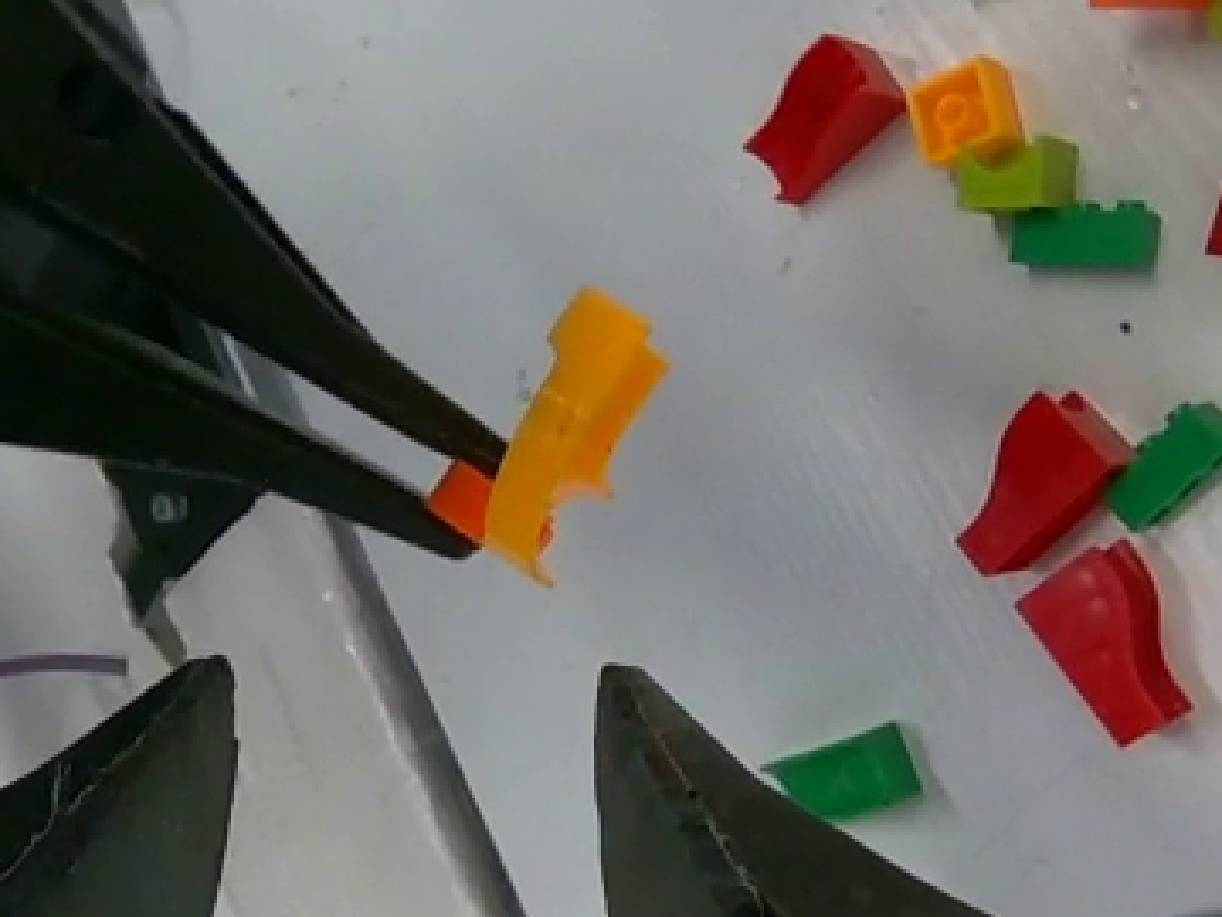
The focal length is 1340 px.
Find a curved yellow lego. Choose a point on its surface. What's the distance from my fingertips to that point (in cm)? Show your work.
Where the fingertips would meet: at (409, 692), depth: about 14.9 cm
Curved yellow lego: at (609, 365), depth: about 14.9 cm
Forward = object depth - fingertip depth = 14.9 - 14.9 = 0.0 cm
Right of the fingertips: about 2.2 cm
Down from the fingertips: about -3.6 cm
Total distance = sqrt(forward^2 + right^2 + down^2) = sqrt(0.0^2 + 2.2^2 + (-3.6)^2) = 4.2 cm
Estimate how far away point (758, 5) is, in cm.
29.3
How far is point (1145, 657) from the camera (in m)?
0.237
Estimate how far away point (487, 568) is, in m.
0.370
